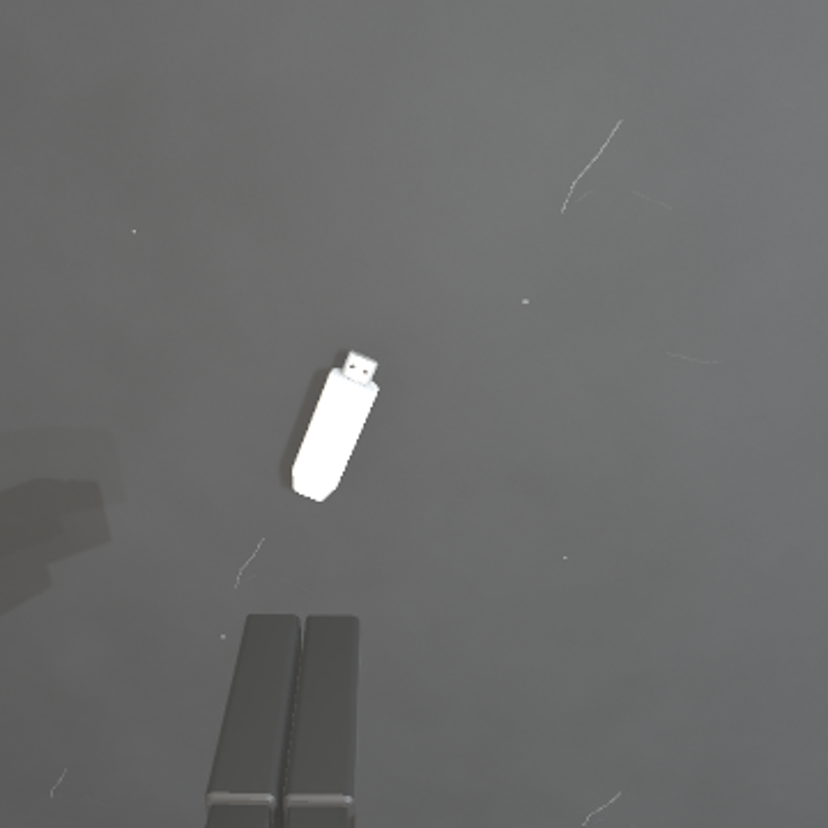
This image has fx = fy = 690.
Q1. Move the jaws to point at the point at 707,320: how far each way? I need it in centimeters.
A1. Right by 9.4 cm / up by 3.3 cm.

Q2. Is the gripper going to be short of the plug at 334,426 even after moving 5 cm in the direction it points?
A2. Yes.

Q3. What's the planar correction from the current tool axis to the point at 451,139? I need it in centimeters.
A3. Right by 3.0 cm / up by 7.4 cm.

Q4. how far is the point at 451,139 in front of gripper along the direction its pointing
I need it in centimeters.
A4. 9.0 cm.

Q5. How much does the wrist need to advance for the fingertips to be even with the point at 707,320? I need it in centimeters.
A5. 7.8 cm.

